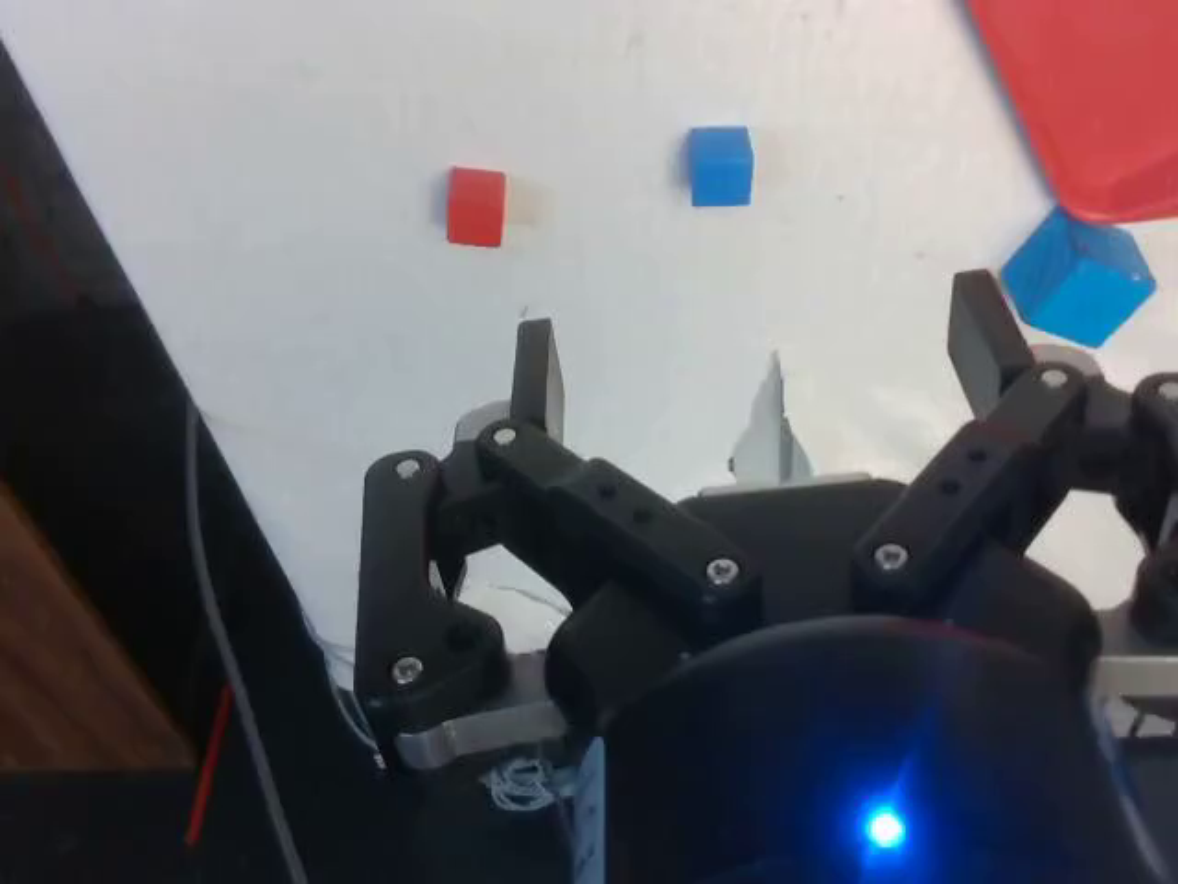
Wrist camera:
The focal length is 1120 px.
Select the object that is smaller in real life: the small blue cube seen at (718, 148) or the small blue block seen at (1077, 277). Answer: the small blue cube
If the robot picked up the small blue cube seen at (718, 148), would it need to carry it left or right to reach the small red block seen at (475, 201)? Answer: left
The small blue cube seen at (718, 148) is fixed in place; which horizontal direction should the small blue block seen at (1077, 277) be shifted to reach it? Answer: left
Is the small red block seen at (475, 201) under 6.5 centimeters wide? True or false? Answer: true
